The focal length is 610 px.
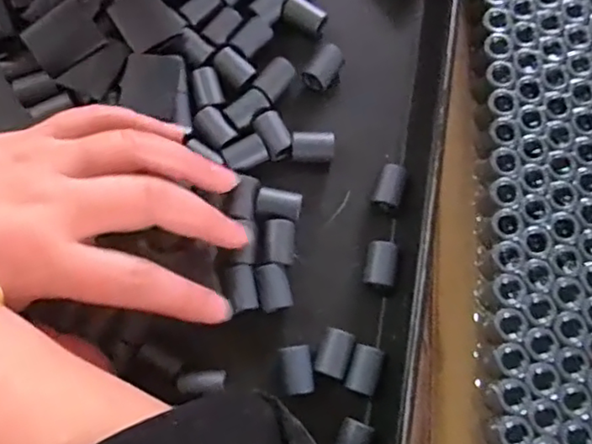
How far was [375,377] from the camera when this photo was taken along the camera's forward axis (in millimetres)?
259

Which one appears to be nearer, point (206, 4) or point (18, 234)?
point (18, 234)

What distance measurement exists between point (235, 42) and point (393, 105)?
0.275ft

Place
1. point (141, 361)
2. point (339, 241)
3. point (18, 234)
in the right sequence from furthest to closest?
point (339, 241), point (141, 361), point (18, 234)

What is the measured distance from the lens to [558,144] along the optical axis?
274mm

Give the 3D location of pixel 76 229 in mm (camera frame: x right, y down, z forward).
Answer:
(-81, 3, 225)

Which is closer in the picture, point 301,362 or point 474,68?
point 301,362

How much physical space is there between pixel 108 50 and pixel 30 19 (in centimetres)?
4.0

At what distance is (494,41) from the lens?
287 millimetres

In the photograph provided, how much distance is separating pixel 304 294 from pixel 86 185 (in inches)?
4.26

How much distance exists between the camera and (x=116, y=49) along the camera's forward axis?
0.290 m

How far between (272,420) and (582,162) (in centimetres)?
17.7

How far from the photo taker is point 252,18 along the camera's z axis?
11.91 inches

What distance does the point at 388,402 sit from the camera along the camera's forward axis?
267 mm

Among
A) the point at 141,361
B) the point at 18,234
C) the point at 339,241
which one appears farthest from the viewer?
the point at 339,241

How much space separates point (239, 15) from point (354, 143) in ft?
0.281

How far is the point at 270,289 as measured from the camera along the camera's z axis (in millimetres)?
265

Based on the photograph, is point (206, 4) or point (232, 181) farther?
point (206, 4)

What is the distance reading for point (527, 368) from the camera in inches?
9.76

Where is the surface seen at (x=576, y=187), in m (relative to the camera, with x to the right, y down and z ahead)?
(0.124, -0.015, 0.269)

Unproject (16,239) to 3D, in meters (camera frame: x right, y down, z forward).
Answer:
(-0.100, 0.006, 0.218)

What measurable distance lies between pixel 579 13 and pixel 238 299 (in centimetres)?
21.0

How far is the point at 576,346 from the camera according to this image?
251mm
